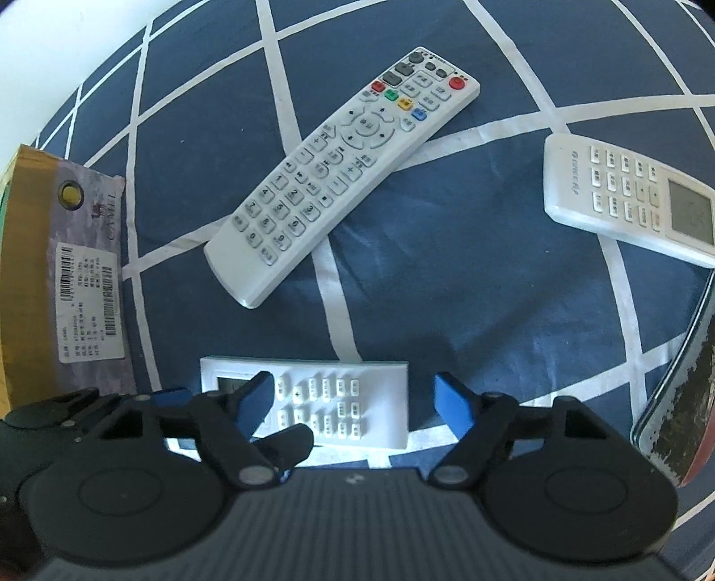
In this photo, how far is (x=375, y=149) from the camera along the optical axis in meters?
0.155

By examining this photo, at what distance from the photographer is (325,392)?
16.3 centimetres

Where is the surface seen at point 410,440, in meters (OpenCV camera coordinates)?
(0.032, 0.077, 0.174)

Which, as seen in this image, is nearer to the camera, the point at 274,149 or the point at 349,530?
the point at 349,530

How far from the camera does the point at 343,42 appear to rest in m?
0.187

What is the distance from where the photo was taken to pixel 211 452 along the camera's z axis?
0.063 meters

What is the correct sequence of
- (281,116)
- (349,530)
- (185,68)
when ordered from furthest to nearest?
(185,68), (281,116), (349,530)

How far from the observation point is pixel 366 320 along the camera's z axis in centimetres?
18.1

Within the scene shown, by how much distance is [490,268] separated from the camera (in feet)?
0.540

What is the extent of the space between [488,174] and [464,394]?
0.122 metres

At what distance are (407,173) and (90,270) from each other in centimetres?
23.6

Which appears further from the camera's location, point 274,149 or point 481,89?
point 274,149

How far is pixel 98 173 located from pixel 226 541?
0.982 ft

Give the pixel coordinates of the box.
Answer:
[27,268]

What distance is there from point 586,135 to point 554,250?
81 mm

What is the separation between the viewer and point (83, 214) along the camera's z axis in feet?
0.635

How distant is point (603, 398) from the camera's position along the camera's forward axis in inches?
5.69

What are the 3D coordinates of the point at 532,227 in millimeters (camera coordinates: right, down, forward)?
(96, -40, 158)
